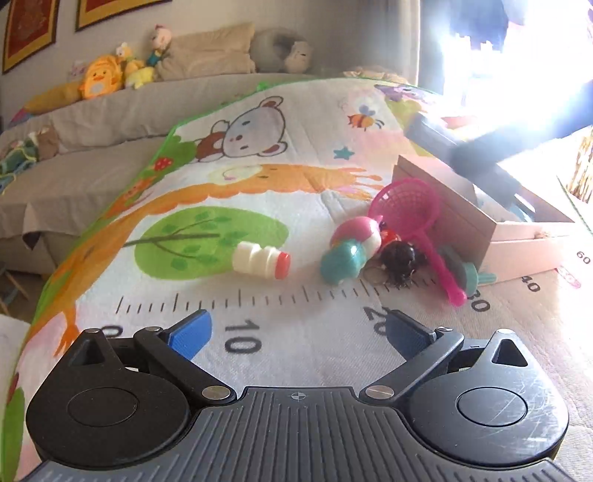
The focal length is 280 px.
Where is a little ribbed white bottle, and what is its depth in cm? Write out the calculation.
Position in the image: (261, 259)
Opposite edges: (232, 255), (289, 267)
Size in the image = sqrt((289 - 232)**2 + (267 - 255)**2) = 58 px
Actual size ~ 4.6 cm
Distance from the camera = focal length * actual size / size in the image = 280 * 4.6 / 58 = 22.2 cm
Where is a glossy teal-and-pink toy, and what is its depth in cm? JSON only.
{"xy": [350, 248], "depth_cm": 20.4}
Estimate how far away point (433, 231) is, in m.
0.28
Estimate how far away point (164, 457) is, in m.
0.04
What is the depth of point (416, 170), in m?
0.30
